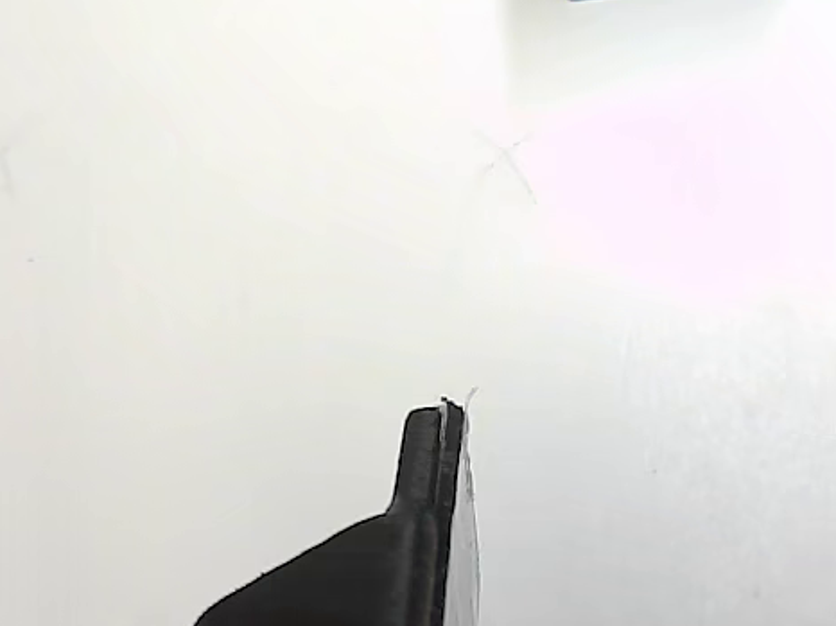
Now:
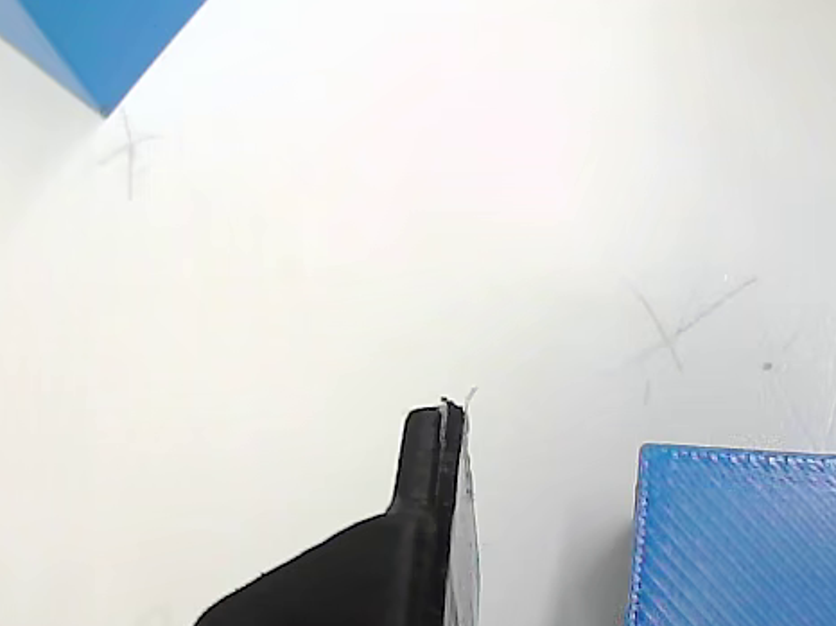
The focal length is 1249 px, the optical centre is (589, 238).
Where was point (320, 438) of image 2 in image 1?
out of view
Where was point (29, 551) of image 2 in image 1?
out of view
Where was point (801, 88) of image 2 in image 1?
out of view
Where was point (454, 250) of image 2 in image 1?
out of view
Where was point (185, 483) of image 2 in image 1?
out of view
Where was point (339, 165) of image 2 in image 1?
out of view
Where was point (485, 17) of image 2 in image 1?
out of view
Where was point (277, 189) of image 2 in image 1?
out of view
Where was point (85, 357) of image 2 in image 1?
out of view
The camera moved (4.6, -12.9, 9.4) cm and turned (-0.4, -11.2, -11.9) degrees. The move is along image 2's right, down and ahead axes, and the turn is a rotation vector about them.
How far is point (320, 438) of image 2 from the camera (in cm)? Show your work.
Match in image 1: out of view, so can't triangulate
Depth by eye: about 17.9 cm
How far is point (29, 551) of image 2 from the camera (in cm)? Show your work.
Match in image 1: out of view, so can't triangulate
Depth by eye: about 17.2 cm
